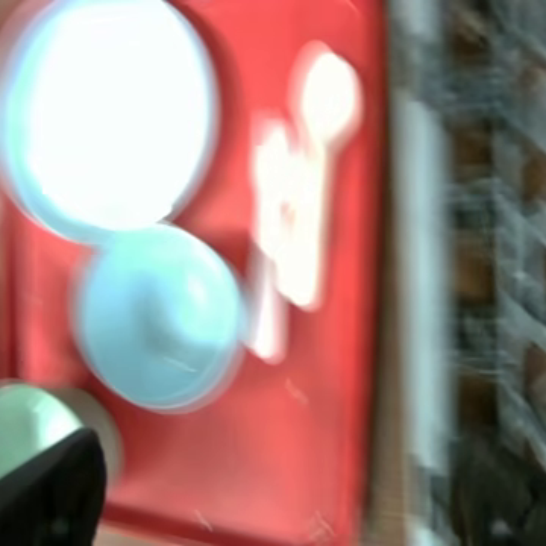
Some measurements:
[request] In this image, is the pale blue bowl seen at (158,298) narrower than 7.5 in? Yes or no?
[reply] yes
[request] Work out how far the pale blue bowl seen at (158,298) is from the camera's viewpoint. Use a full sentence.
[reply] The camera is separated from the pale blue bowl seen at (158,298) by 362 mm.
